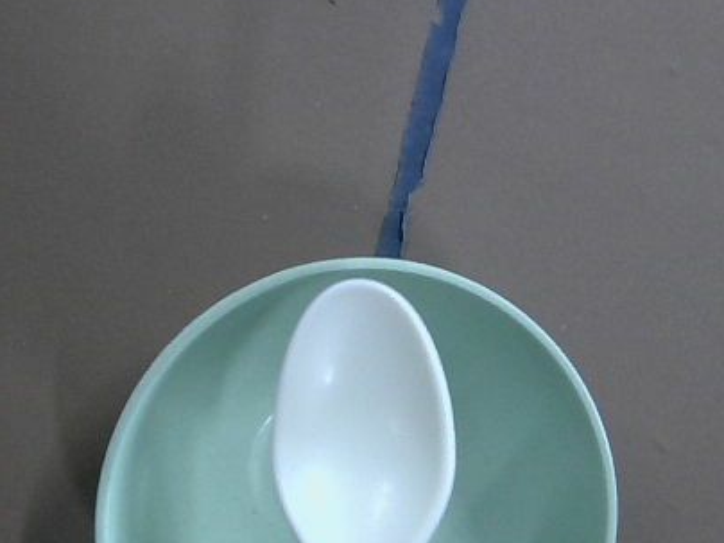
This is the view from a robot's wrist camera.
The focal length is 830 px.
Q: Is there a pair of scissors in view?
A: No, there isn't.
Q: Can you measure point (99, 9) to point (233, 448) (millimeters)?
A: 141
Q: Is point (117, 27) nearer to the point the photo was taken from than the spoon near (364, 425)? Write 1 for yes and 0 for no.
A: 0
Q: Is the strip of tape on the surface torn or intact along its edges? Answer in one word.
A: Torn
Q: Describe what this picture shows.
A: A white spoon rests in a pale green bowl on a grey-brown surface with a ragged strip of blue tape on it.
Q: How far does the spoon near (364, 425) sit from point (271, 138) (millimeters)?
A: 116
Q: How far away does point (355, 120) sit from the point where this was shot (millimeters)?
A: 269
